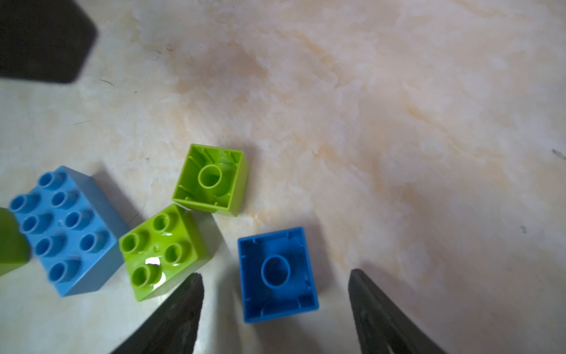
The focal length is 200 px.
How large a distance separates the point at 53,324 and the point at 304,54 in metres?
0.229

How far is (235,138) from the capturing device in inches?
5.56

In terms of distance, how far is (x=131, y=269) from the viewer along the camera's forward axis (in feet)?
0.317

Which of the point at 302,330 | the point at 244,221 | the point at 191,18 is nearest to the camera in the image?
the point at 302,330

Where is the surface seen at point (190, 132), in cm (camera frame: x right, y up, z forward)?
(-6.2, 2.5, 14.5)

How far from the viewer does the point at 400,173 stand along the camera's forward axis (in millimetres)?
126

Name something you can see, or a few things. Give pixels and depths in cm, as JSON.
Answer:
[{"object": "dark blue brick", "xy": [276, 274], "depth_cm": 9.4}, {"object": "lime brick", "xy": [161, 251], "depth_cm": 9.8}]

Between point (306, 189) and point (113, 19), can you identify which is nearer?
point (306, 189)

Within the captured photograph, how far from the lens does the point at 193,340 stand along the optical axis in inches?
3.44

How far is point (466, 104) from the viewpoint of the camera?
14.1cm

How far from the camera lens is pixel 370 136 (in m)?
0.136

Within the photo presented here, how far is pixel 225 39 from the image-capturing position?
18.0 cm

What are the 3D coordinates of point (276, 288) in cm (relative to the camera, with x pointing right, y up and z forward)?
(0.1, -4.8, 8.6)

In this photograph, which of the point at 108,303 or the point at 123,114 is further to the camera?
the point at 123,114

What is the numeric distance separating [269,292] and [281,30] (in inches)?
7.59

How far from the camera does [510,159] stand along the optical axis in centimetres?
12.5

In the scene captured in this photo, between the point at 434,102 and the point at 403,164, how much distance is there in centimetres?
5.6

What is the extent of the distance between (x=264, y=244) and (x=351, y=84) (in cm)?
12.8
